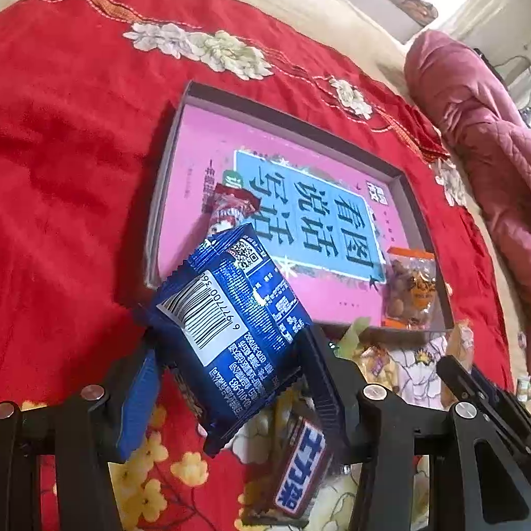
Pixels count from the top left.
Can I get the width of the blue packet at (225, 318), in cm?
It measures about 5.2 cm.

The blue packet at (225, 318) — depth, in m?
Roughly 0.100 m.

